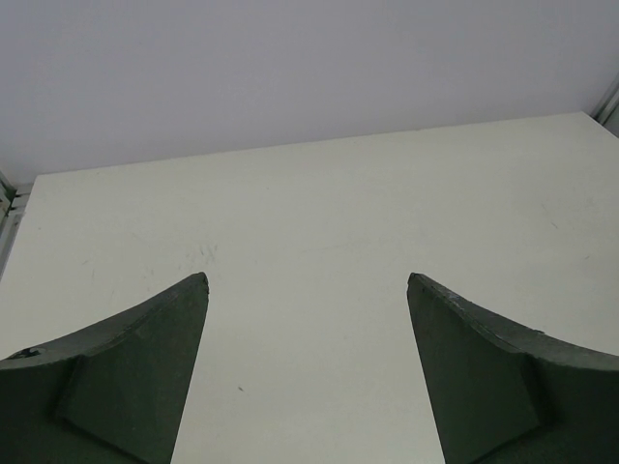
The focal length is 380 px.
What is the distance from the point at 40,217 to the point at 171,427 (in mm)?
603

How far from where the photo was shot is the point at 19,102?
0.543 m

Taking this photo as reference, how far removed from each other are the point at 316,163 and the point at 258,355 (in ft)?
1.180

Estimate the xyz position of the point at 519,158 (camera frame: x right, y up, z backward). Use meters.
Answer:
(0.385, 0.149, -0.699)

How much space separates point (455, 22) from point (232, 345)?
1.936ft

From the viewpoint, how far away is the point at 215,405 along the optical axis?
0.403 meters

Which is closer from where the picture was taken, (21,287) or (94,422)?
(94,422)

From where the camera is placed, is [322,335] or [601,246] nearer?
[322,335]

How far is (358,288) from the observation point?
505mm

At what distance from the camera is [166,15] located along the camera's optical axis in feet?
1.645

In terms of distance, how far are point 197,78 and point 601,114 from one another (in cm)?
83.8

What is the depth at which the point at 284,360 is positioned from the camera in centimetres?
43.8

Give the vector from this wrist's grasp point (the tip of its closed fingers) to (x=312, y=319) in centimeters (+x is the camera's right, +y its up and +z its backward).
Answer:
(0.2, -8.4, -32.4)

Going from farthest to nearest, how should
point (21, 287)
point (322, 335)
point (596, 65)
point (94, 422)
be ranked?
point (596, 65) > point (21, 287) > point (322, 335) > point (94, 422)

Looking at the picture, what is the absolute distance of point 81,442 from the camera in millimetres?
70

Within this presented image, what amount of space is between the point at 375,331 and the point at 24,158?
615 mm

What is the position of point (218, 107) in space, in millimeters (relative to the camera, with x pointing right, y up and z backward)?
(-155, 213, -619)

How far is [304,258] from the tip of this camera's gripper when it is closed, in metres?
0.385

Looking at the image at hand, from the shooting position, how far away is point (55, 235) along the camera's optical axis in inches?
21.72

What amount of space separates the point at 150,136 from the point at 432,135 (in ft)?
1.700

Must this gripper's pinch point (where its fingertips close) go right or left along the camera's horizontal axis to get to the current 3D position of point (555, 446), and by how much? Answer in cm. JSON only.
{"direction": "right", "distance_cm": 4.3}

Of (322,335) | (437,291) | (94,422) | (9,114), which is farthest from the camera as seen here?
(9,114)

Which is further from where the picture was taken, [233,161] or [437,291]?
[233,161]

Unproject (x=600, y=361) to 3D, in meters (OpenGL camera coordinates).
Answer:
(0.049, -0.021, -0.063)

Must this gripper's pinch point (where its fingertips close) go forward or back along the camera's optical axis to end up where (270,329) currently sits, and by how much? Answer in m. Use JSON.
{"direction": "forward", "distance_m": 0.314}

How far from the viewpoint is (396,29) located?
0.587m

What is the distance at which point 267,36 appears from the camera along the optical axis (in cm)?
55.1
